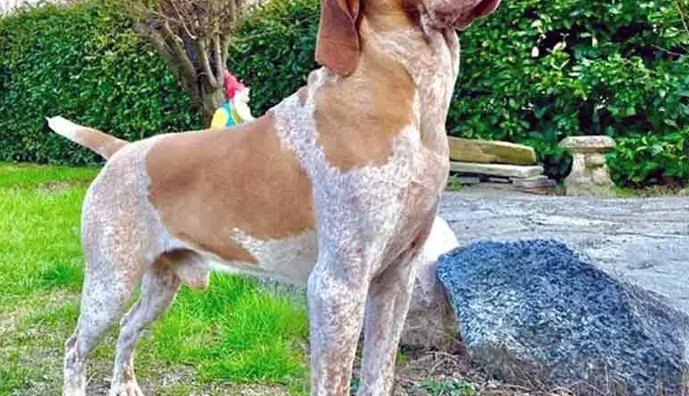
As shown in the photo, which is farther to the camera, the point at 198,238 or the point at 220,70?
the point at 220,70

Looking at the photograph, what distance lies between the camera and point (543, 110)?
760 cm

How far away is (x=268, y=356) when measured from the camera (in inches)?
134

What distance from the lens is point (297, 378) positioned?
130 inches

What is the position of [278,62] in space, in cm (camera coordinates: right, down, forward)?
(-80, -162, 912)

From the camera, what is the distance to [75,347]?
2.69 meters

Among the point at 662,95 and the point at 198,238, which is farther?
the point at 662,95

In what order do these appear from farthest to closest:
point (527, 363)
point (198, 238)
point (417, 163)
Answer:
point (527, 363)
point (198, 238)
point (417, 163)

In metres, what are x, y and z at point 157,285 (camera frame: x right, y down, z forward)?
(-0.71, 0.33, 2.86)

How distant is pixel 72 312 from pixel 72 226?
2.41 m

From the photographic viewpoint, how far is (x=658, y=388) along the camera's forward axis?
294cm

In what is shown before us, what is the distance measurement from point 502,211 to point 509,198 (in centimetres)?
114

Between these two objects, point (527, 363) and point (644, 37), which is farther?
point (644, 37)

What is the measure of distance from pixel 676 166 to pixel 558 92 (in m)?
1.22

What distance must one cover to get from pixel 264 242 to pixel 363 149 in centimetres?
48

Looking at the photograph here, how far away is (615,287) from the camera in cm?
310

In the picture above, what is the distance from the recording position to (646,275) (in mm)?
3564

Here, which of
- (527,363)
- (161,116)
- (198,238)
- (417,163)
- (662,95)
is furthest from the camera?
(161,116)

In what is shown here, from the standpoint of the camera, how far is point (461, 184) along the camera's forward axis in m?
7.99

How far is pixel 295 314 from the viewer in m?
3.83

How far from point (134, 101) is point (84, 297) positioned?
8457 millimetres

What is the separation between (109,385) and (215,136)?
1476mm

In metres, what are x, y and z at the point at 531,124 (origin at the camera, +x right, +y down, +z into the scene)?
(1.84, -0.73, 7.79)
